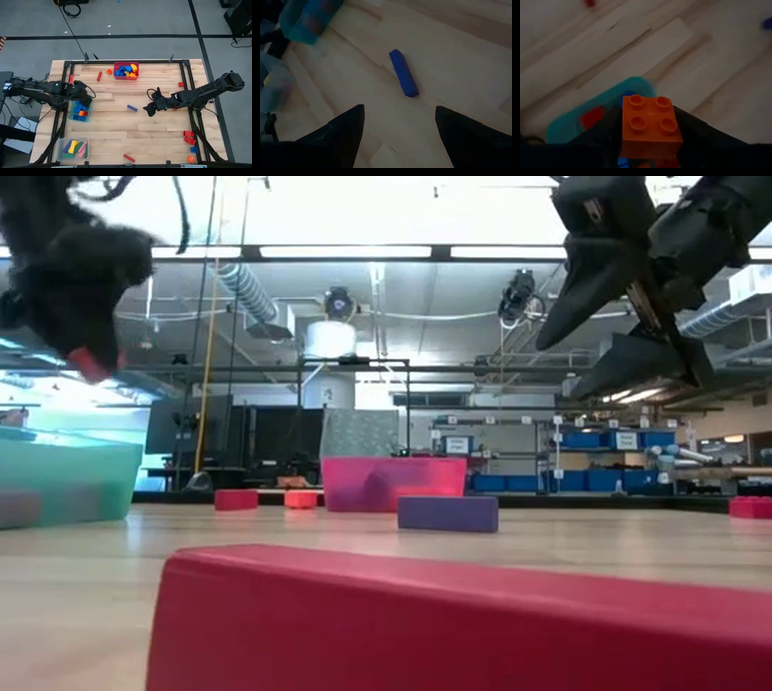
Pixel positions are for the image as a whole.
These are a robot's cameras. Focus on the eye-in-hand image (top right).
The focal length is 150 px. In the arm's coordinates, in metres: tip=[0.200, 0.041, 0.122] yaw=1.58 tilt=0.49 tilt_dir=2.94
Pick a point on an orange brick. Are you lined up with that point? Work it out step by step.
Orange brick: pixel (650, 123)
Going straight down, the gripper lands at: (646, 111)
Gap right in the picture ≈ -0.003 m
Gap up in the picture ≈ -0.005 m
Picture right, in the arm's axes = (cos(yaw), sin(yaw)) = (cos(1.58), sin(1.58)) = (-0.009, 1.000)
Picture up, in the arm's axes = (-sin(yaw), cos(yaw)) = (-1.000, -0.009)
Move = gap right × picture right + gap up × picture up = -0.003 × (-0.009, 1.000) + (-0.005) × (-1.000, -0.009) = (0.005, -0.003) m
Target = tip + move = (0.200, 0.041) + (0.005, -0.003) = (0.205, 0.038) m
Length of the move = √(0.005² + (-0.003)²) = 0.006 m
Lined up (within 0.02 m)? 0.006 < 0.02, so yes
